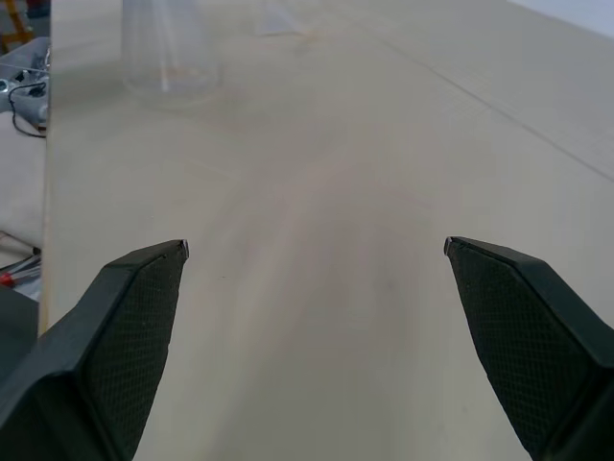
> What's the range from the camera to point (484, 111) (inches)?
14.4
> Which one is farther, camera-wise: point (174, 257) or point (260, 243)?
point (260, 243)
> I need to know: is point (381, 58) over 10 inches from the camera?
yes
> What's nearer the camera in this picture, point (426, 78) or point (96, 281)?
point (96, 281)
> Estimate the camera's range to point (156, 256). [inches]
3.2
